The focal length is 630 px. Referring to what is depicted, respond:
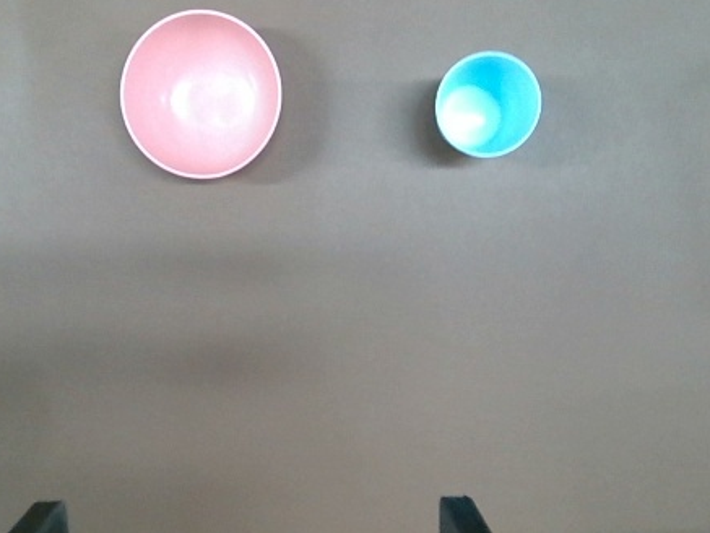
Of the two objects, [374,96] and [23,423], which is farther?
[23,423]

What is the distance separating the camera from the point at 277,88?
51.5 centimetres

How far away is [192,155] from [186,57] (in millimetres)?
83

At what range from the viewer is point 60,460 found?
0.602 meters

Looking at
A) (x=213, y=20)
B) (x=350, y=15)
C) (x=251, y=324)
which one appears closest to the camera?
(x=213, y=20)

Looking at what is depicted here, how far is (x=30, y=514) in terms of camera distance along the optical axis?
134mm

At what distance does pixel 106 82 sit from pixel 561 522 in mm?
587

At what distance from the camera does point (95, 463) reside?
60.2 cm

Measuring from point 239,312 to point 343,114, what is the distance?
0.203 metres

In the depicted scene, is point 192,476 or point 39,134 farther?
point 192,476

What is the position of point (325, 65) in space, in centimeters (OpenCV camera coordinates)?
(-2.6, -17.5, 55.2)

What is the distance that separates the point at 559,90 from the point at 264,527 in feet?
1.599

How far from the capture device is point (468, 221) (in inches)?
22.38

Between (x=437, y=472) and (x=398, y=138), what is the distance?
31.0 centimetres

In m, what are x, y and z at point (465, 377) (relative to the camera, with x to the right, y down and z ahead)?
(0.100, 0.102, 0.586)

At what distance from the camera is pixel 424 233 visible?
1.870 ft

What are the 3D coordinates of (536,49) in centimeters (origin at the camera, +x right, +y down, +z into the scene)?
(15.3, -18.4, 54.9)

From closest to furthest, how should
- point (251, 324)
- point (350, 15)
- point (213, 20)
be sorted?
point (213, 20), point (350, 15), point (251, 324)

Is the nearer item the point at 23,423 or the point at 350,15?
the point at 350,15

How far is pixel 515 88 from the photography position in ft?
1.689

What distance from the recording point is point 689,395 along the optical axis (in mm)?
586

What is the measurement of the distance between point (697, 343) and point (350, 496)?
0.343 m

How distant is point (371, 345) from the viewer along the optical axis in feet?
1.914
